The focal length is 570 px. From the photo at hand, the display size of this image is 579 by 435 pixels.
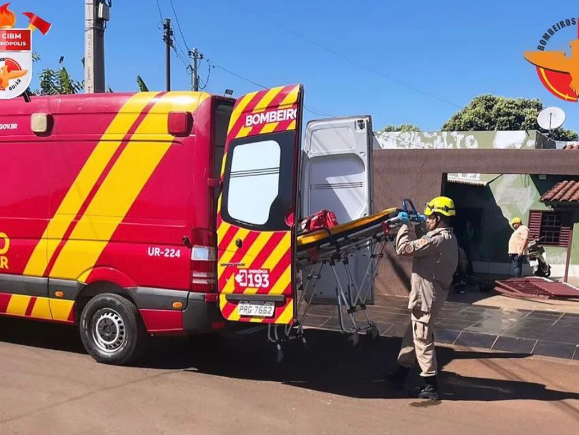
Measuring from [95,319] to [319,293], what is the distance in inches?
94.6

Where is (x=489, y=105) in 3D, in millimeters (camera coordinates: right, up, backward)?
(12656, 7105, -36187)

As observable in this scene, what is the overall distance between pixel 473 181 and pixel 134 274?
13300 millimetres

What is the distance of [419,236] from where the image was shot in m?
5.44

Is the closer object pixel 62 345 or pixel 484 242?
pixel 62 345

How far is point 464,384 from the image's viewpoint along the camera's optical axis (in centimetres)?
552

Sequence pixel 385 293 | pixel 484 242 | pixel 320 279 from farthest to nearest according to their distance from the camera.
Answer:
pixel 484 242
pixel 385 293
pixel 320 279

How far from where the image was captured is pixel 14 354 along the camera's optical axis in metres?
6.12

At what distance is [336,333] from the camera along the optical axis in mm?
7507

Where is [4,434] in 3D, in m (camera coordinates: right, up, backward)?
(-1.99, -1.51, -4.02)

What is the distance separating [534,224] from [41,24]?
13.7 meters

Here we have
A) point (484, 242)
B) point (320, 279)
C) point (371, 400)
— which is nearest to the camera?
point (371, 400)

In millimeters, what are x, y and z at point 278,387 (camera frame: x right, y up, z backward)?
(-104, -1555, -5247)

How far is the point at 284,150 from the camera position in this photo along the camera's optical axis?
4.95 m

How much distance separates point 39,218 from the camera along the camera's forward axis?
593cm

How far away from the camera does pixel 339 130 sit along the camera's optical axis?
692 centimetres

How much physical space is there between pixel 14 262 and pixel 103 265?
1180 mm

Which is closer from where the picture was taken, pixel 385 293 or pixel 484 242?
pixel 385 293

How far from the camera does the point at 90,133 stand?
5718 mm

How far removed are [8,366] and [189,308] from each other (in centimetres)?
200

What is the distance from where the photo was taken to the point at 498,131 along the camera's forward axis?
16.7 meters

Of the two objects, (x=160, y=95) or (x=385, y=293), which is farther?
(x=385, y=293)

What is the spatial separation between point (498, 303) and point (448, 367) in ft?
14.9
